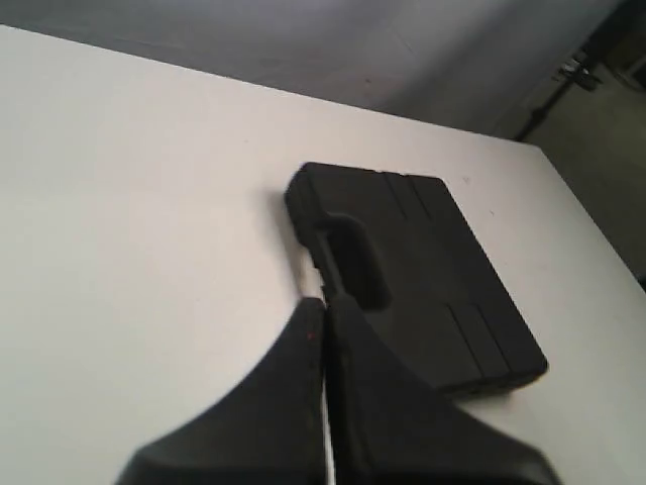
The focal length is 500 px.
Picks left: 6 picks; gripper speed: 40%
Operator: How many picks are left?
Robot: 6 picks
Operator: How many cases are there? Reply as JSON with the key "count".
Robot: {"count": 1}
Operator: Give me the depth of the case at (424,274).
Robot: 20.1 inches
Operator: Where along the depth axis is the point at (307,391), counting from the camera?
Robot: 3.0 inches
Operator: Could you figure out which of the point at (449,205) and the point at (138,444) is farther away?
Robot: the point at (449,205)
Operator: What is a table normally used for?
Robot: Putting things on
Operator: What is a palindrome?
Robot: A palindrome is a word or phrase that reads the same forwards and backwards.
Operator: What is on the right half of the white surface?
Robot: A black case with a recessed handle
